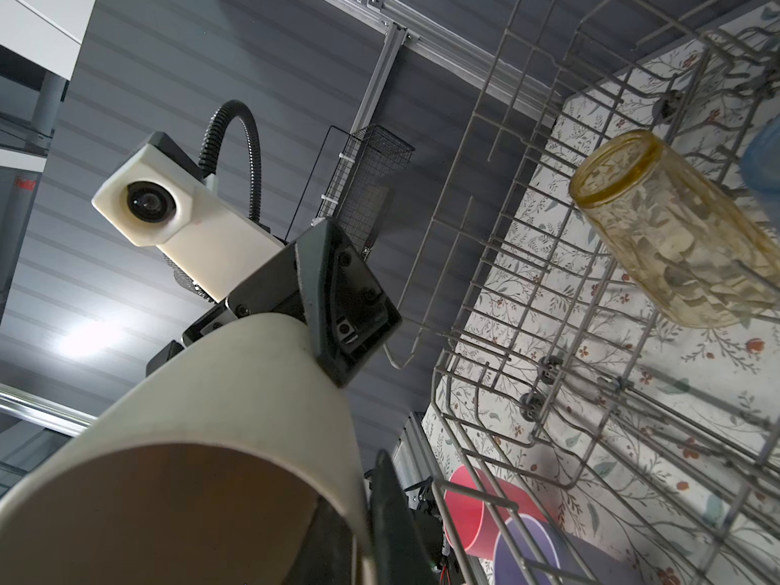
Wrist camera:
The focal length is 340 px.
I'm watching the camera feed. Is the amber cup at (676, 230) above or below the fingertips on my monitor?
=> Above.
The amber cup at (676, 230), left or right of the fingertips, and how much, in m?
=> Right 0.208 m.
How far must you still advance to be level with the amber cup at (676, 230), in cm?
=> About 15.6 cm.
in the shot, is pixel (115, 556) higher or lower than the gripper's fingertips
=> Lower.
